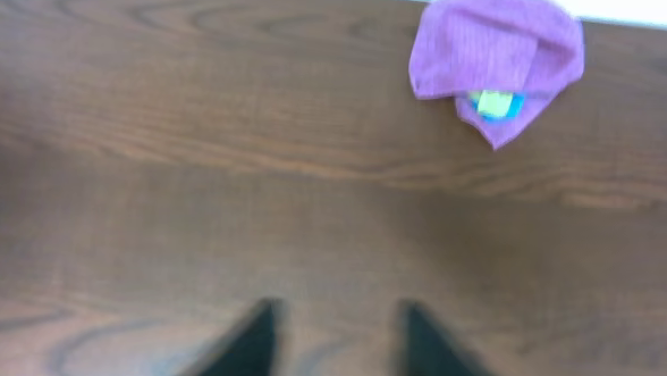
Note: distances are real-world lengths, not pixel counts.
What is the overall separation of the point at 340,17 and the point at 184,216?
37.8cm

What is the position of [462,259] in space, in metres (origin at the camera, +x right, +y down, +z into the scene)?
(0.145, 0.080, 0.409)

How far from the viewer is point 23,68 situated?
0.501 metres

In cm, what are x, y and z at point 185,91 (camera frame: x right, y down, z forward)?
(-19.8, -12.9, 49.6)

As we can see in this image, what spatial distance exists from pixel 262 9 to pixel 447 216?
417 millimetres

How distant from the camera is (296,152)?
1.511 ft

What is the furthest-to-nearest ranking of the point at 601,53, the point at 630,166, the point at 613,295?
the point at 601,53, the point at 630,166, the point at 613,295

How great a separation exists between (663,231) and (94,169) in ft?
2.251

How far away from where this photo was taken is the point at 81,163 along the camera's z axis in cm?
44.2

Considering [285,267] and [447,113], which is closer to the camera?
[285,267]

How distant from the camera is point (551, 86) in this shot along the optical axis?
0.466m

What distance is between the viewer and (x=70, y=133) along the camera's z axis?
0.460 metres

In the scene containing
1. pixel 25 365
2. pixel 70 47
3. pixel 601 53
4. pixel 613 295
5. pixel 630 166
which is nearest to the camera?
pixel 25 365

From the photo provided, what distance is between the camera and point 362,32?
21.96 inches

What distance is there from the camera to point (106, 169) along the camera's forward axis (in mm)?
440

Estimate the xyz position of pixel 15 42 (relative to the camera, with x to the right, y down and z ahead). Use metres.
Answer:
(-0.445, -0.203, 0.520)

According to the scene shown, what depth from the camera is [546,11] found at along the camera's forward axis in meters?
0.466

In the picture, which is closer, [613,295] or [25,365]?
[25,365]

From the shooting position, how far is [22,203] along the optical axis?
1.369ft

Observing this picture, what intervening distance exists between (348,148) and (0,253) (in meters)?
0.399

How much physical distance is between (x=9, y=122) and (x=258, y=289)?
1.262 feet

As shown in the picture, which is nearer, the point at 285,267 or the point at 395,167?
the point at 285,267

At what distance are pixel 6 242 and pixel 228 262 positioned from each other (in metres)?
0.240
